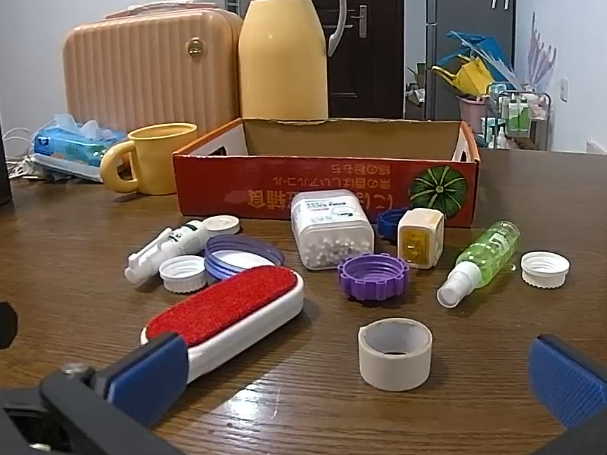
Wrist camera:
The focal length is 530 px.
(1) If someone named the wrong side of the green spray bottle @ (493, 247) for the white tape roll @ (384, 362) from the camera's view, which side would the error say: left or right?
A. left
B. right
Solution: B. right
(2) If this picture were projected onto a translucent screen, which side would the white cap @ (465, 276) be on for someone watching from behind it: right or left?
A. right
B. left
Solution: B. left
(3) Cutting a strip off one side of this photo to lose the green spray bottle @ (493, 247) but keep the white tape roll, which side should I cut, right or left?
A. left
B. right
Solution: B. right
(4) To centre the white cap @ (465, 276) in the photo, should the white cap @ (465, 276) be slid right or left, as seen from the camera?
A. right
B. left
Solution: B. left
